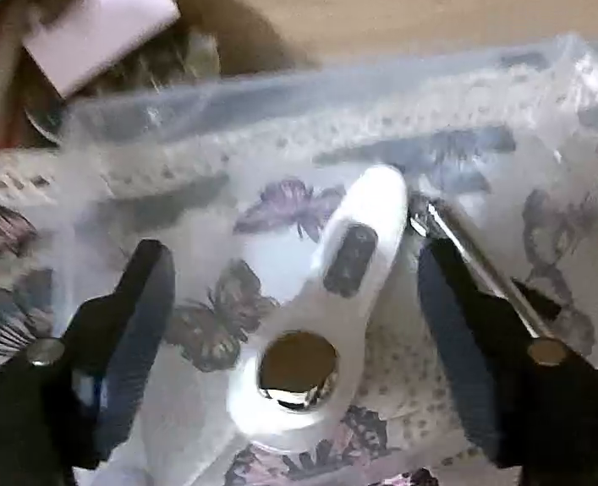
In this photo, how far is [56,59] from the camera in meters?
0.210

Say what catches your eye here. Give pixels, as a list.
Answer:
- clear plastic bin [323, 90]

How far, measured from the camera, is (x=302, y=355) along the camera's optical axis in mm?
175

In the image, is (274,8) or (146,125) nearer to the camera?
(146,125)

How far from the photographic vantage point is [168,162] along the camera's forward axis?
0.789 ft

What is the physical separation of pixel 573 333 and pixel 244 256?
15.9 centimetres

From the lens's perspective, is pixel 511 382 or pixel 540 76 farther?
pixel 540 76

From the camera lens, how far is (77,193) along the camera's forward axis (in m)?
0.172

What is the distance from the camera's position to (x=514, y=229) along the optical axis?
9.99 inches

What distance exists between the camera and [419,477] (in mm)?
186

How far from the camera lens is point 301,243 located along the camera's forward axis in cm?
24.6

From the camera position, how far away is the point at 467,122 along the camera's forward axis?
0.292 m

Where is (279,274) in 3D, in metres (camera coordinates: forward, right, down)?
(0.237, -0.009, 0.014)

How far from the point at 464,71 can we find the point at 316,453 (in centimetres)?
19.8

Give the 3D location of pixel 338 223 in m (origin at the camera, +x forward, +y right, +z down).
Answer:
(0.233, 0.018, -0.009)

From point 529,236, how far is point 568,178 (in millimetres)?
55

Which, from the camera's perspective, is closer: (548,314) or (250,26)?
(548,314)

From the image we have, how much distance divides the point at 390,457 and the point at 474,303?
0.395 ft
